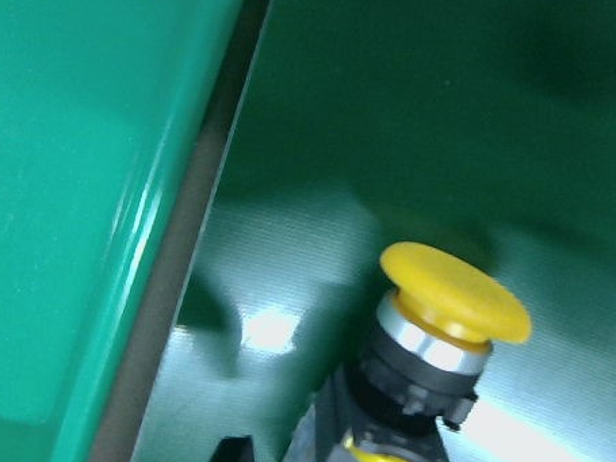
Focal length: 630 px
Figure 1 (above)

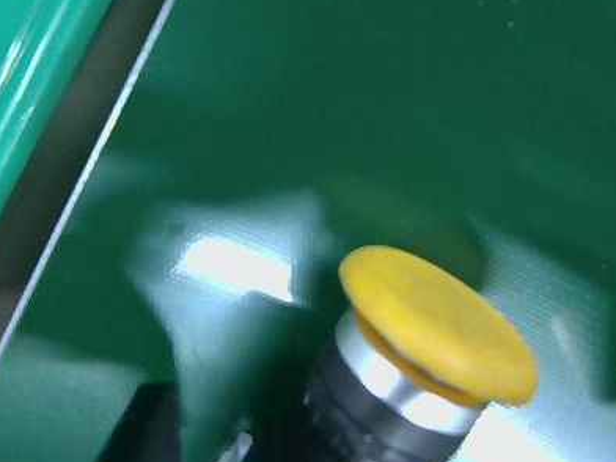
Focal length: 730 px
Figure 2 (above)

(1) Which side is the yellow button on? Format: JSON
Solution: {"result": "right"}
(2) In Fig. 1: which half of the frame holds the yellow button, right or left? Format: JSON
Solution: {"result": "right"}
